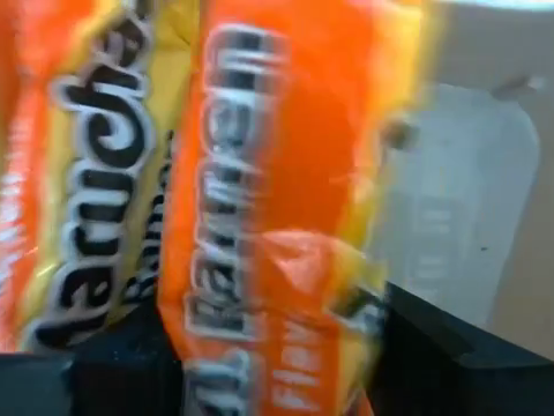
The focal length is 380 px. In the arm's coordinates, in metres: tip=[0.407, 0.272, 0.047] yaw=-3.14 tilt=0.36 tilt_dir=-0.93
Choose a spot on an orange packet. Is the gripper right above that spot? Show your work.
Orange packet: pixel (270, 208)
Going straight down, the gripper lands at: (274, 276)
Gap right in the picture ~ 0.006 m
Gap up in the picture ~ 0.022 m
Picture right, in the arm's axes = (cos(yaw), sin(yaw)) = (cos(-3.14), sin(-3.14)) = (-1.000, -0.002)
Picture up, in the arm's axes = (-sin(yaw), cos(yaw)) = (0.002, -1.000)
Move = gap right * picture right + gap up * picture up = 0.006 * (-1.000, -0.002) + 0.022 * (0.002, -1.000) = (-0.006, -0.022) m
New position = tip + move = (0.407, 0.272) + (-0.006, -0.022) = (0.401, 0.250) m
Distance to move = sqrt((-0.006)**2 + (-0.022)**2) = 0.023 m
Lined up (within 0.02 m)? 0.023 >= 0.02, so no
